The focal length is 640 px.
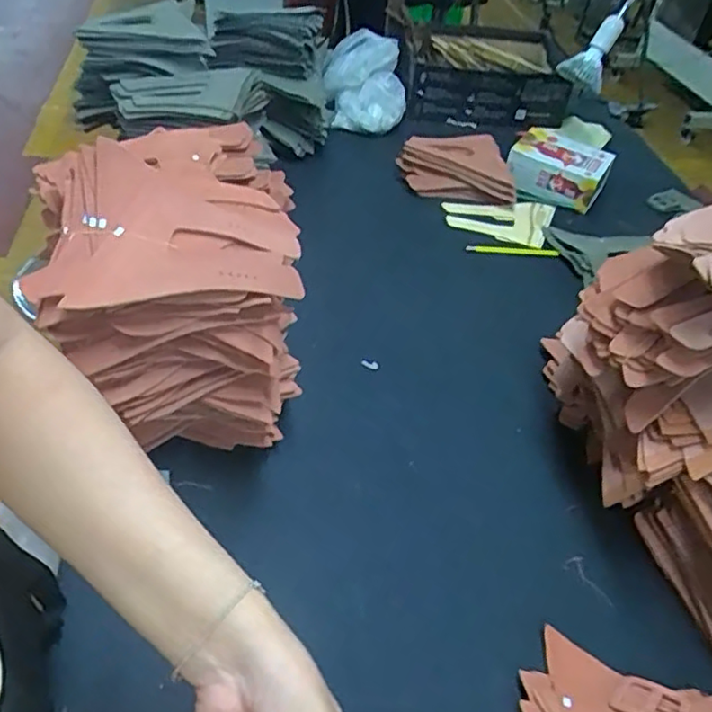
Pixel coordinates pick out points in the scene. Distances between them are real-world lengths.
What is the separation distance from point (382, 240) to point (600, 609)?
688mm

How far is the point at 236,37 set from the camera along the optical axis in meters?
1.118

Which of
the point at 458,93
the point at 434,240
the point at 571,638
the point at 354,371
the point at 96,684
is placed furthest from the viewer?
the point at 458,93

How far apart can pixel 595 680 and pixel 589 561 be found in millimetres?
120

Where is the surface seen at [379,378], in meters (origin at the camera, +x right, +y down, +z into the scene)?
(0.034, 0.031, 0.899)

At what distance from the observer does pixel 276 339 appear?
1.894 ft

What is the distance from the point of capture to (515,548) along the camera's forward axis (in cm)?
61.3

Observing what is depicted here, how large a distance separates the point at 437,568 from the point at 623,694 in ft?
0.575

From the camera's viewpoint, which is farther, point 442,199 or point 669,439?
point 442,199

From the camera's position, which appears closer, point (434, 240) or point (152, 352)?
point (152, 352)

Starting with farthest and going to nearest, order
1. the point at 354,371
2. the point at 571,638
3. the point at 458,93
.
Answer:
the point at 458,93
the point at 354,371
the point at 571,638

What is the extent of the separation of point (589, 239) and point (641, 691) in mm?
690

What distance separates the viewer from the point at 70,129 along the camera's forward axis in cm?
248.7

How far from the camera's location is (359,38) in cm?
117.5

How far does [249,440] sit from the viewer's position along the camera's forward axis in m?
0.653

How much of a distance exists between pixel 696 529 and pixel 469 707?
0.799 ft

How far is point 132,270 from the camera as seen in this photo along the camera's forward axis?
0.522m

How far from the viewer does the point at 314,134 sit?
3.656 ft

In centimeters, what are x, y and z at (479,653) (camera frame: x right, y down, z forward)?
(10.3, 24.8, 53.4)

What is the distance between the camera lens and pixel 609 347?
0.543m

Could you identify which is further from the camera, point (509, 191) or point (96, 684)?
point (509, 191)

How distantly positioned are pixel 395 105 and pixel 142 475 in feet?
3.270

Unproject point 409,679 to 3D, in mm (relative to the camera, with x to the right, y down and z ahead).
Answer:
(43, 263, 519)
